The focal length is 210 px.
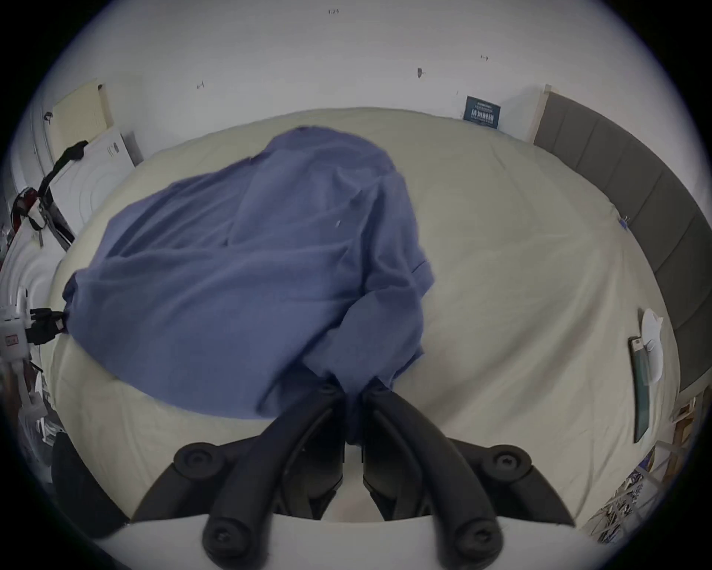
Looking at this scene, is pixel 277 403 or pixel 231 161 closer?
pixel 277 403

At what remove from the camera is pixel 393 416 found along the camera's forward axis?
67mm

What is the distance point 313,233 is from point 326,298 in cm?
6.6

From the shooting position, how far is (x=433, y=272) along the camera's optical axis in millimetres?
176

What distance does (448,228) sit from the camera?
20.6 centimetres

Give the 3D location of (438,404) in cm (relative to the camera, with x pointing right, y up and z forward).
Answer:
(5.5, -7.9, 11.9)

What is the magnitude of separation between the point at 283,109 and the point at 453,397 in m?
1.073

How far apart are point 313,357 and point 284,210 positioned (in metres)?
0.153

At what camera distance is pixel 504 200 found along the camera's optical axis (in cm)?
24.5

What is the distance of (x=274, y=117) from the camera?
0.617 meters

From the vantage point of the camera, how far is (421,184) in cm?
25.3

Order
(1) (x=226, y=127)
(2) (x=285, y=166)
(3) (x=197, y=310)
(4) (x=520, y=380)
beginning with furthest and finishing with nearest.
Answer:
(1) (x=226, y=127), (2) (x=285, y=166), (3) (x=197, y=310), (4) (x=520, y=380)

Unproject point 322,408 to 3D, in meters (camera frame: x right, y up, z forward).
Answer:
(-0.014, -0.049, 0.074)

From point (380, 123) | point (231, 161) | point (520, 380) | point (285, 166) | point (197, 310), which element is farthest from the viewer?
point (380, 123)

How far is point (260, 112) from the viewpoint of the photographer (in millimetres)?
666

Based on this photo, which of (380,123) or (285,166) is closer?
(285,166)

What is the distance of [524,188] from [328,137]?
350 mm

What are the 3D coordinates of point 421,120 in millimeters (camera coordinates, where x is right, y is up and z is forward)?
(204, 514, 506)

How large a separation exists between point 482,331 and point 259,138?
1.943 feet

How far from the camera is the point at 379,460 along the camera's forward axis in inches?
2.67

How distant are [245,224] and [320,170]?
112mm

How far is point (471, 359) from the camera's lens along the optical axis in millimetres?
135

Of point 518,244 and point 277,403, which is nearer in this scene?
point 277,403
